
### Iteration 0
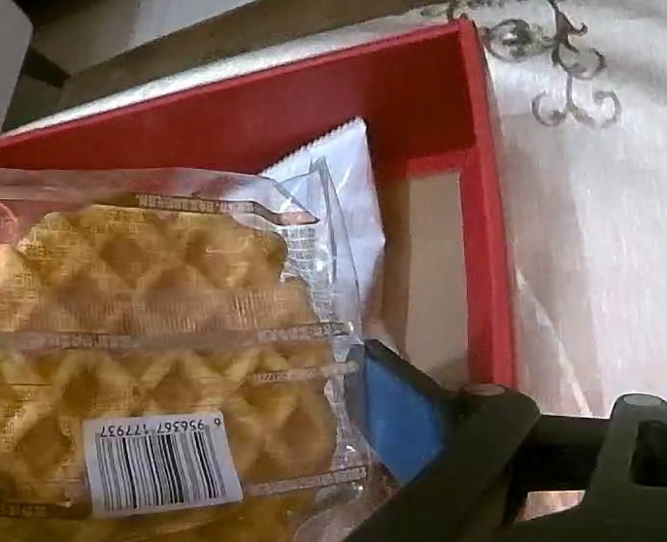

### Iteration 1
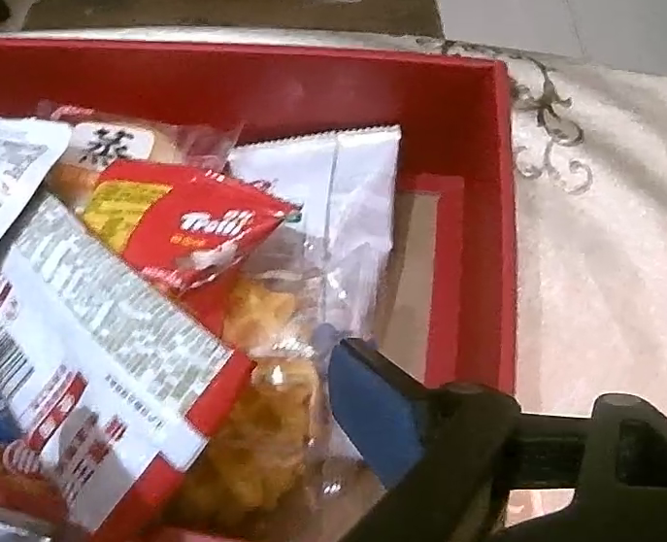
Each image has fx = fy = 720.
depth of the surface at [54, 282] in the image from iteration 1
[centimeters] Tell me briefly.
20.8 cm.
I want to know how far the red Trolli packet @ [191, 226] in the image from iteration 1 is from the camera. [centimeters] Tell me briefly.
Somewhere near 21.9 cm.
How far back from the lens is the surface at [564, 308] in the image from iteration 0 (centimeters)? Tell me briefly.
It's about 25.1 cm away.
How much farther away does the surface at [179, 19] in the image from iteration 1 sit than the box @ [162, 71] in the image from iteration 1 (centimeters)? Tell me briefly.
Close to 14.5 cm.
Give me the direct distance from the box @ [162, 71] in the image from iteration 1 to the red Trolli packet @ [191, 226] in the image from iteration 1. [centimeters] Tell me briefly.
Best guess: 9.2 cm.
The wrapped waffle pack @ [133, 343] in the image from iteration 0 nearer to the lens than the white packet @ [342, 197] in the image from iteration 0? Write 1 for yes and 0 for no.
1
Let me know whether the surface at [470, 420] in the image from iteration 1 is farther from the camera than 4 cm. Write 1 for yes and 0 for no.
1
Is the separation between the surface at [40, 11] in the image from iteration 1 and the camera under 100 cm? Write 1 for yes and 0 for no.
1
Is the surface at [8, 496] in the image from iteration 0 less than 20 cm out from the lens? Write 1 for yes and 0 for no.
1
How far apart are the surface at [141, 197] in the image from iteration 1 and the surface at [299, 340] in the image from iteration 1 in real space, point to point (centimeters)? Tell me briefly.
About 7.1 cm.
